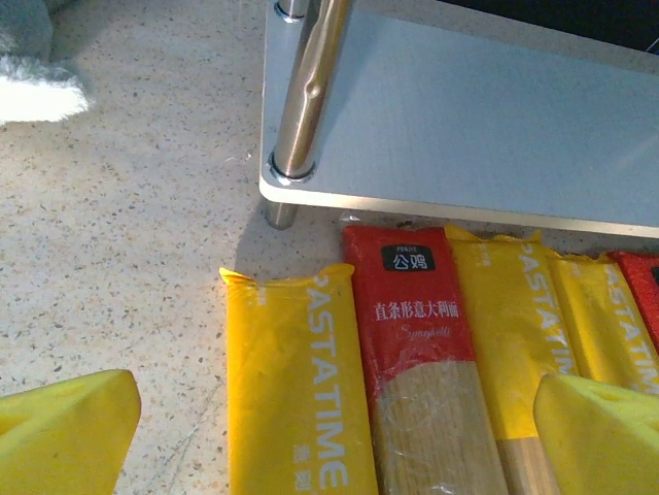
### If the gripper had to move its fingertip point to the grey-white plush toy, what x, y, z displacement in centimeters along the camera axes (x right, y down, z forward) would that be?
-17.7, -12.9, 14.8

